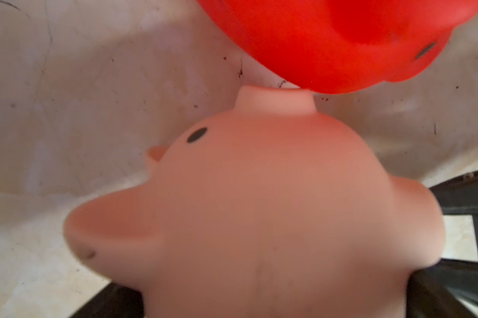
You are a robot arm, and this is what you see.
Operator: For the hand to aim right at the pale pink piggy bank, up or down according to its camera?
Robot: up
